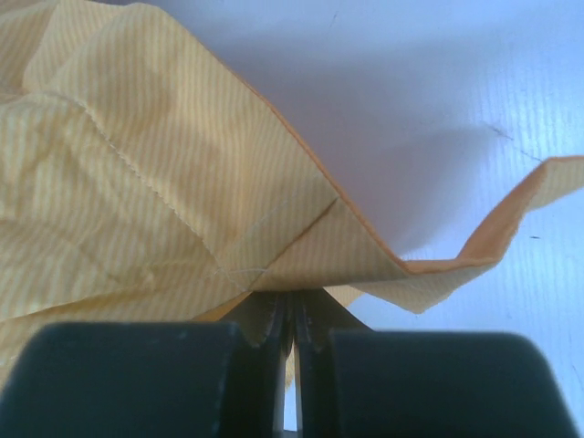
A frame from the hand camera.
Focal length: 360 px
How far into the scene is the point at [140, 174], counting from the camera? Report lengths in m. Round it.
roughly 0.22m
what depth is the point at [380, 109] at
Report lengths in m. Round it.
roughly 0.24m
distance from camera to the point at [562, 247]? Report lengths in m. Round it.
roughly 0.23m
From where this photo was taken, how far away is the point at [359, 81]? Report lengths in m. Round it.
roughly 0.25m
i need the depth for the point at [461, 48]
Report lengths in m. Round it.
roughly 0.22m
What's the distance from my viewpoint to the point at [23, 171]? Report lengths in m. Round it.
roughly 0.23m
distance from camera to the point at [471, 179]? Report lengths in m. Round it.
roughly 0.24m
